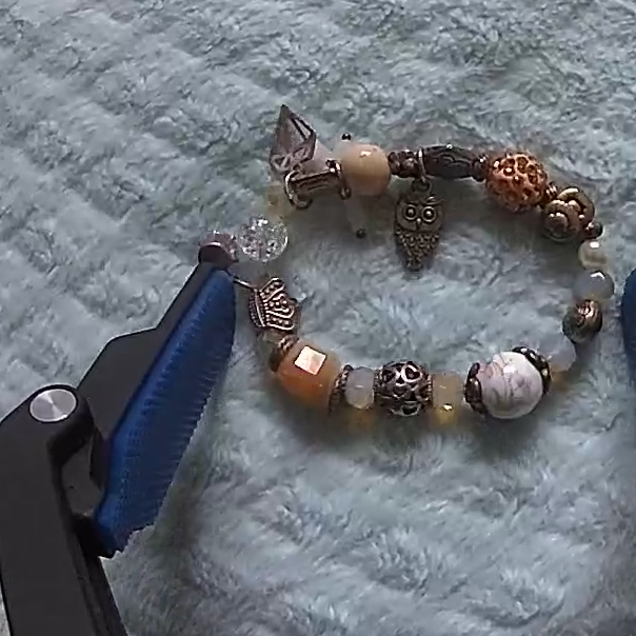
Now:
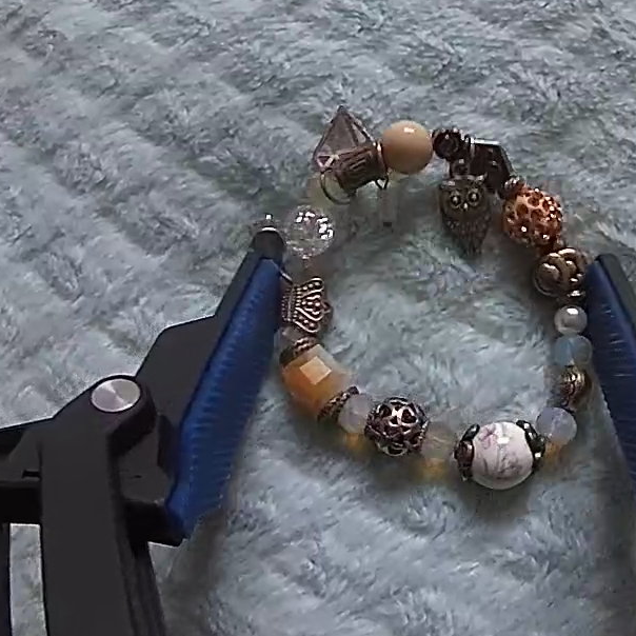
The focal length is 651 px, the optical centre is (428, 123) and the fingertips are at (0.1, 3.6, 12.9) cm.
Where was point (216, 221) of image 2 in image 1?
[169, 178]
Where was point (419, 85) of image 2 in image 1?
[363, 36]
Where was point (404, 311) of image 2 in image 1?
[362, 256]
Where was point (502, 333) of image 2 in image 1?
[458, 272]
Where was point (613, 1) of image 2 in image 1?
out of view
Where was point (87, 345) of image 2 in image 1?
[64, 313]
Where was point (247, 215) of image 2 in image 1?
[200, 168]
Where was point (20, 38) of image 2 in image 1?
out of view
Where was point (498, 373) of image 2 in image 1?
[455, 311]
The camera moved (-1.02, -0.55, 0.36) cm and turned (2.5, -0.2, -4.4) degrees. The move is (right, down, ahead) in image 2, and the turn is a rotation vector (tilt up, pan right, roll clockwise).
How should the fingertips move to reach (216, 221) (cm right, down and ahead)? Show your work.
Same point in image 1: (169, 178)
Lens distortion: too large to triangulate
Estimated depth ≈ 12.0 cm
Right of the camera ≈ -4.1 cm
Down from the camera ≈ 1.9 cm
Offset = (right, down, depth) − fingertips = (-4.1, 1.9, 12.0) − (0.1, 3.6, 12.9) = (-4.2, -1.7, -0.9) cm
If I closed now, would that point be between the fingertips? no
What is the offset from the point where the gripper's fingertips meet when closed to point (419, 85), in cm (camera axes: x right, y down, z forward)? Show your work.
Same point in image 1: (363, 36)
Lens distortion: small
Corrected for the turn = (363, 36) rotated by (-2.5, 0.2, 4.4) degrees = (371, 60)
Parallax in x = 371 − 419 = -48 px
Pixels from centre = 371 − 428 = -57 px
Depth = (focal length × move right − pixels from centre × move ahead) ÷ parallax = (651 × (-1.02) − (-57) × 0.36) ÷ (-48) = (-664.02 − (-20.52)) ÷ (-48) = -643.5 ÷ (-48) = 13.4 cm
Right of the camera = (x − centre x) × depth ÷ focal length = (419 − 428) × 13.4 ÷ 651 = -0.2 cm
Down from the camera = (y − centre y) × depth ÷ focal length = (85 − 123) × 13.4 ÷ 651 = -0.8 cm
Offset = (right, down, depth) − fingertips = (-0.2, -0.8, 13.4) − (0.1, 3.6, 12.9) = (-0.3, -4.4, 0.5) cm
If I closed now, would that point be between the fingertips? no
